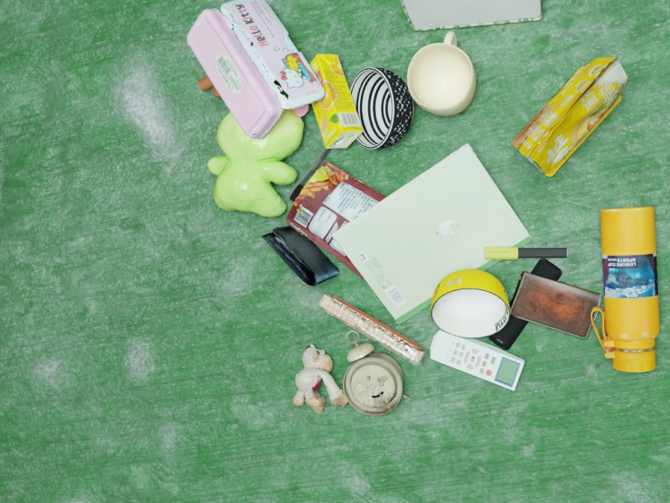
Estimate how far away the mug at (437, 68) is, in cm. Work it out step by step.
Endpoints: (422, 47), (461, 112)
True size ≈ 11.2 cm
Size in pixels = √((461 − 422)² + (112 − 47)²) = 76 px
Focal length ≈ 690 px
Depth = focal length × true size / size in pixels = 690 × 11.2 / 76 = 101.7 cm
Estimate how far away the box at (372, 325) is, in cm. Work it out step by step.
Endpoints: (320, 298), (423, 359)
True size ≈ 18.5 cm
Size in pixels = √((423 − 320)² + (359 − 298)²) = 120 px
Depth = focal length × true size / size in pixels = 690 × 18.5 / 120 = 106.4 cm
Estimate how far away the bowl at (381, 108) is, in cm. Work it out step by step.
Endpoints: (378, 67), (378, 149)
True size ≈ 12.4 cm
Size in pixels = 149 − 67 = 82 px
Depth = focal length × true size / size in pixels = 690 × 12.4 / 82 = 104.3 cm
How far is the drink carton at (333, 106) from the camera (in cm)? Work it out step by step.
Endpoints: (316, 54), (346, 148)
True size ≈ 15.1 cm
Size in pixels = √((346 − 316)² + (148 − 54)²) = 99 px
Depth = focal length × true size / size in pixels = 690 × 15.1 / 99 = 105.2 cm
